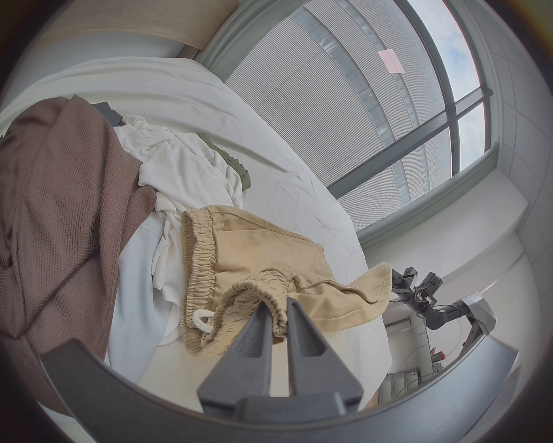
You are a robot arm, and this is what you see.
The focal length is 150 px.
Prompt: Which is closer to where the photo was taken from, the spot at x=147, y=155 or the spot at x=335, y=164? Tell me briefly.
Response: The spot at x=147, y=155, by the look of it.

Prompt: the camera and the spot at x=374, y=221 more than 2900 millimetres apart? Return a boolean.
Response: false

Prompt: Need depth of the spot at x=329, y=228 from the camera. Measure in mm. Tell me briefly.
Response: About 717 millimetres from the camera.

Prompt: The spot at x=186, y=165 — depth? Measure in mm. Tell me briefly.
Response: Approximately 190 millimetres.

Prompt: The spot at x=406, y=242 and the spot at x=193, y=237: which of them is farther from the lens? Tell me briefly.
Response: The spot at x=406, y=242, by depth.

